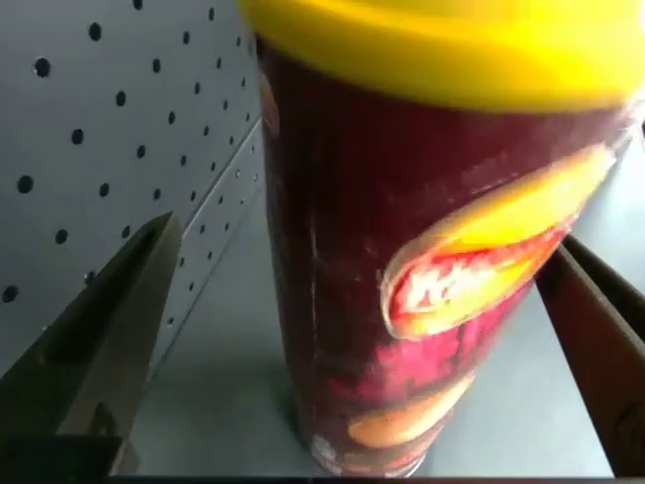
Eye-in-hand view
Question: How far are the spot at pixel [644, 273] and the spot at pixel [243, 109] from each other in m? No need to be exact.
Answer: 0.28 metres.

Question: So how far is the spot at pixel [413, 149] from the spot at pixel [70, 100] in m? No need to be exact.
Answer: 0.14 metres.

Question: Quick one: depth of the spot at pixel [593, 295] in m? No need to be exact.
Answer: 0.09 metres.

